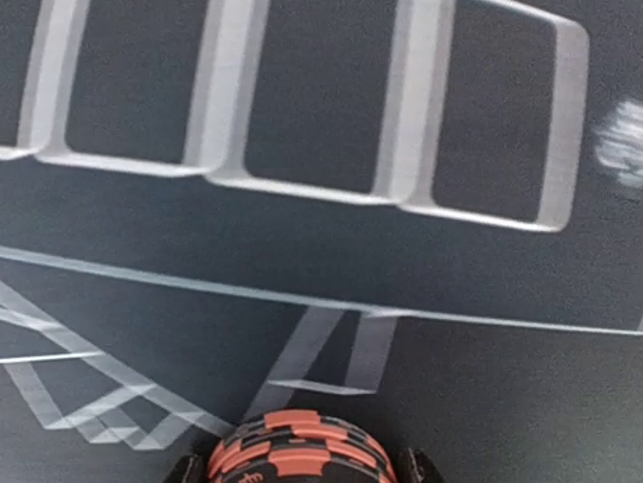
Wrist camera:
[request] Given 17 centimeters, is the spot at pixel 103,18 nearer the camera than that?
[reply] Yep
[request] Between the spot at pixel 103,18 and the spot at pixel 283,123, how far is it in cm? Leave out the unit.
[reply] 4
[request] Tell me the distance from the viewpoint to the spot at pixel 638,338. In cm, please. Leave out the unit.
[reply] 10
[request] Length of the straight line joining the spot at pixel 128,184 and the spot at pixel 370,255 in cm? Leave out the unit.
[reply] 5
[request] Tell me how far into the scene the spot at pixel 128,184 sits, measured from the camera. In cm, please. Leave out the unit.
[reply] 8
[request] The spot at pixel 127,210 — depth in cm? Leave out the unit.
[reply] 8
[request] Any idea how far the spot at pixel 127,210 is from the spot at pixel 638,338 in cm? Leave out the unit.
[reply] 12
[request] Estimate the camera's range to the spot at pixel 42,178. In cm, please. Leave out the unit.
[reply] 8
